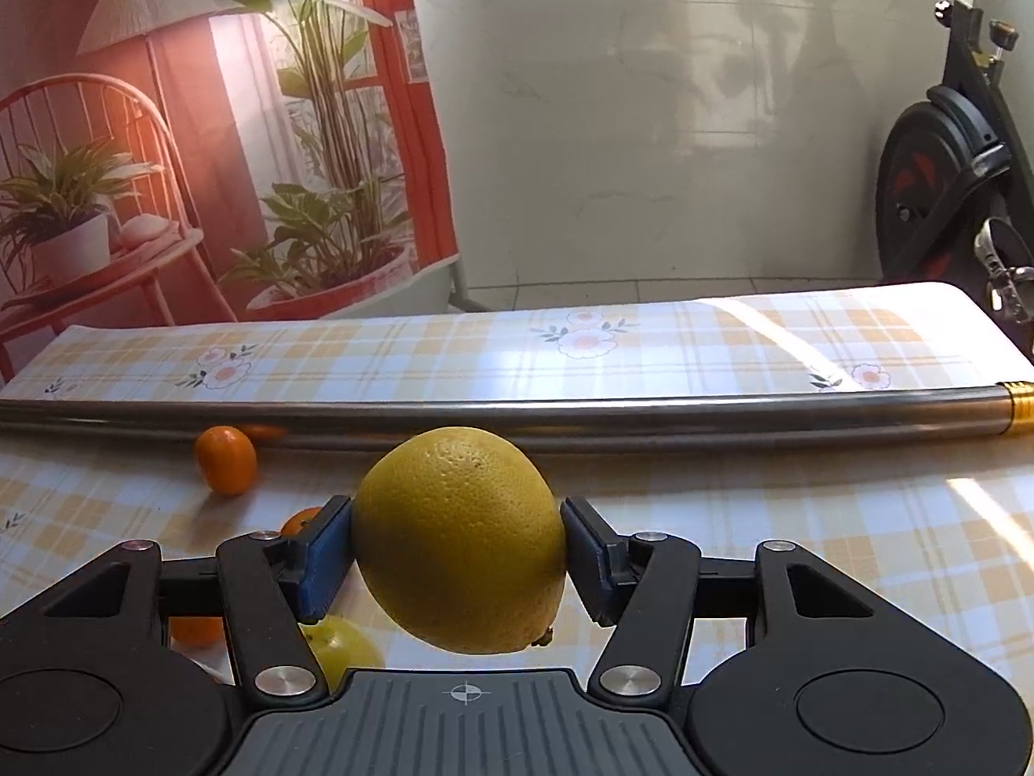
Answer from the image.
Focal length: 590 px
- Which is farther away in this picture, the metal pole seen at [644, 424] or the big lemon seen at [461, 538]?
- the metal pole
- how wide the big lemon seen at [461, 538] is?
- around 4.5 cm
